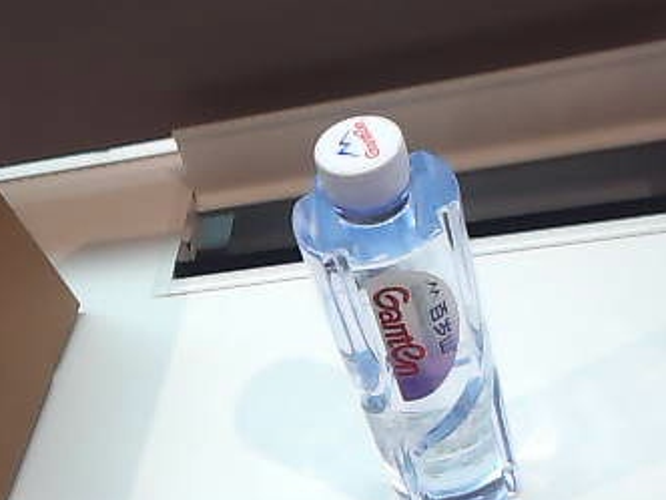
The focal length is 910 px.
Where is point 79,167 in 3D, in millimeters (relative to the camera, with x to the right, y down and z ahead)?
(-214, -69, 761)

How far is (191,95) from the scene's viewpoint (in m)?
0.678

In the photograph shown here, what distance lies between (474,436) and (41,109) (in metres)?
0.455

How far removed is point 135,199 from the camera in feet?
2.331

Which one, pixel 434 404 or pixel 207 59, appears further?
pixel 207 59

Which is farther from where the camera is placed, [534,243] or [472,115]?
[472,115]

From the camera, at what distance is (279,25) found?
0.627 metres

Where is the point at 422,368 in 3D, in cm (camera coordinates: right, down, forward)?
(3.4, 4.6, 35.4)

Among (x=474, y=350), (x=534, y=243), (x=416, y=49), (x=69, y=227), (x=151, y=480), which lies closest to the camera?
(x=474, y=350)

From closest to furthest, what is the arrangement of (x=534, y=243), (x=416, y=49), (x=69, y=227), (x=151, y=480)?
(x=151, y=480), (x=534, y=243), (x=416, y=49), (x=69, y=227)

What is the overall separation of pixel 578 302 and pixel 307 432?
174 mm

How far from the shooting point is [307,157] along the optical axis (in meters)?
0.666

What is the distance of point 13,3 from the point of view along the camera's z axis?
0.626 metres

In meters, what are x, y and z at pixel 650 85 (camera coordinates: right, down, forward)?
(0.208, -0.108, 0.609)

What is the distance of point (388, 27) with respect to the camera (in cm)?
62.4

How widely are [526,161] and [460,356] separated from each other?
30.4 centimetres

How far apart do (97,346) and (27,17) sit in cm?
23.7

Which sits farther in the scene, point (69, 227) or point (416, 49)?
point (69, 227)

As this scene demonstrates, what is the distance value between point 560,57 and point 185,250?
11.65 inches

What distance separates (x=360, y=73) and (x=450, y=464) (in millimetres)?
335

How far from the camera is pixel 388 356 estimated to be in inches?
13.79

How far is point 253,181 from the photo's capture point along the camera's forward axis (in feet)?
2.246

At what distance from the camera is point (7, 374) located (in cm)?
54.4
